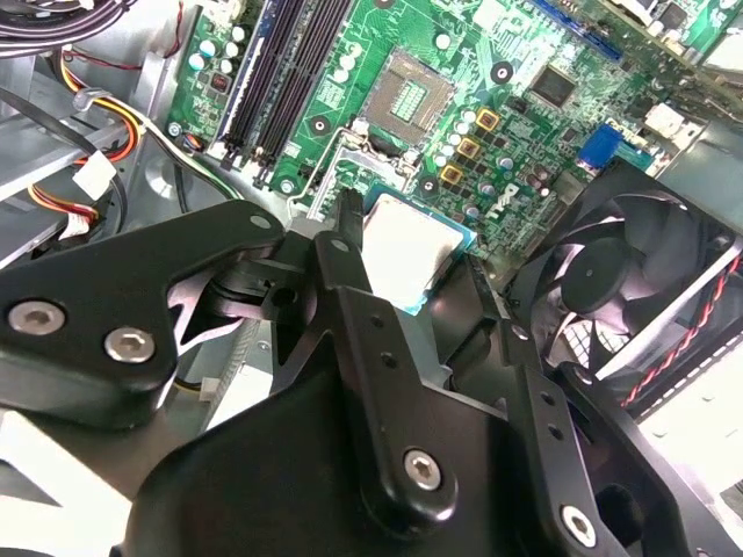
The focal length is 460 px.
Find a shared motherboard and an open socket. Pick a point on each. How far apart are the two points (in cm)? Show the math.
Shared motherboard: at (383, 28), depth: about 24.2 cm
Open socket: at (406, 95), depth: about 25.8 cm
Gap in the image plane: about 3.3 cm
Depth gap = 25.8 - 24.2 = 1.6 cm
Distance = sqrt(gap in the image plane^2 + depth gap^2) = sqrt(3.3^2 + 1.6^2) = 3.7 cm
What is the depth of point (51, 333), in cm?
6.0
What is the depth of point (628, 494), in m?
0.094
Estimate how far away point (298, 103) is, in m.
0.256
